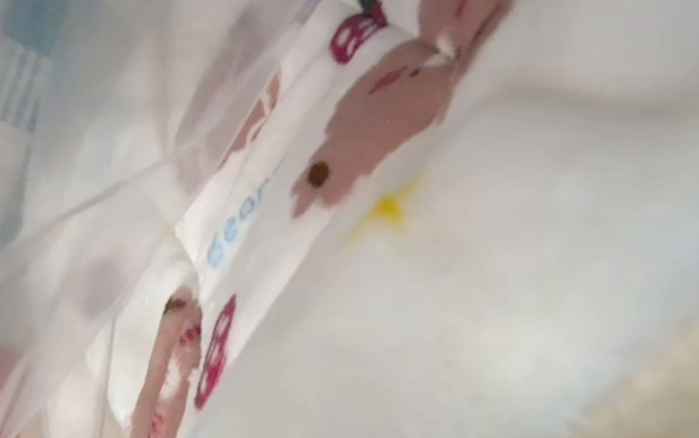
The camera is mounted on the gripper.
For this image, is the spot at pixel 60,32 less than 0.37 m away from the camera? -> no
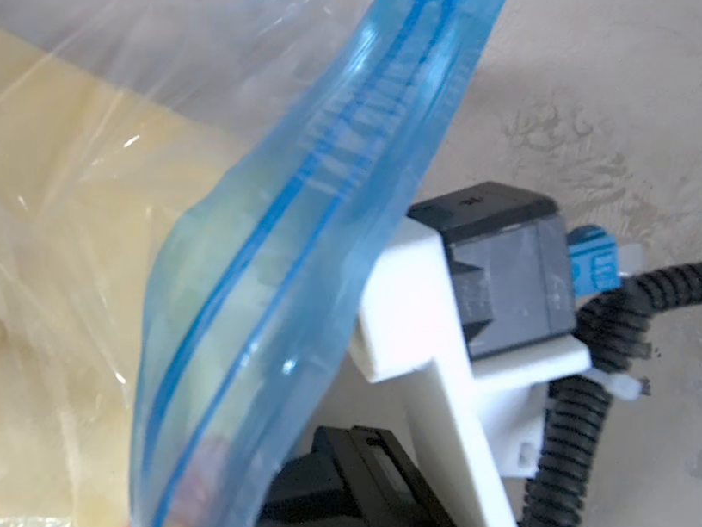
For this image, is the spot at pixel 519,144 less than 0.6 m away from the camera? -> yes
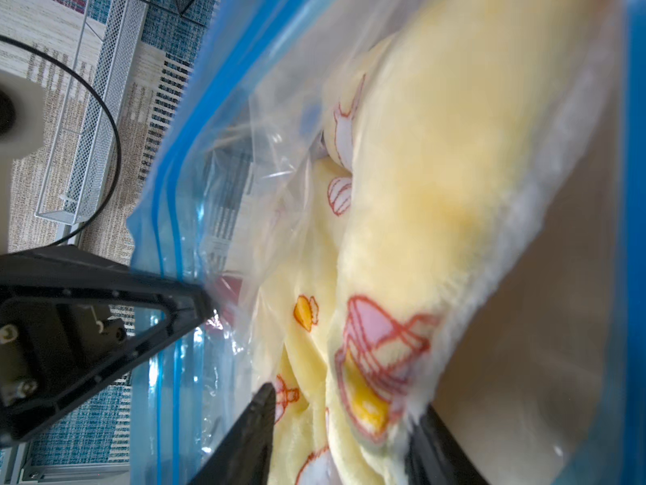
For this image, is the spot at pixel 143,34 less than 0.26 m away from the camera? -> no
